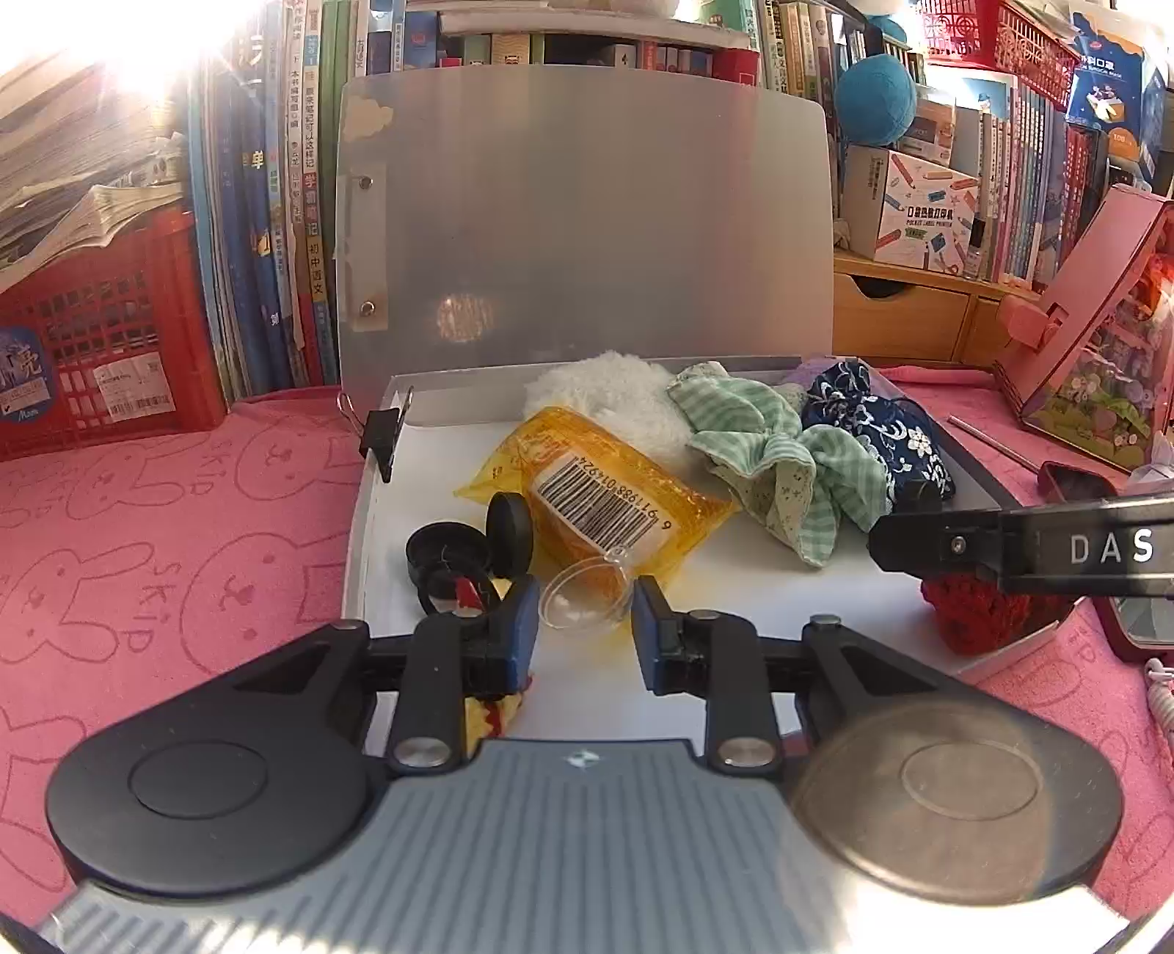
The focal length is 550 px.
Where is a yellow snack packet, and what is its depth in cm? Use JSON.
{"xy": [593, 492], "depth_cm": 19.6}
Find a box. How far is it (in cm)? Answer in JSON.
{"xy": [907, 210], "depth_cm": 36.3}
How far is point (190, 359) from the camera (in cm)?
27.4
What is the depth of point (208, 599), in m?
0.188
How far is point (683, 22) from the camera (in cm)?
27.6
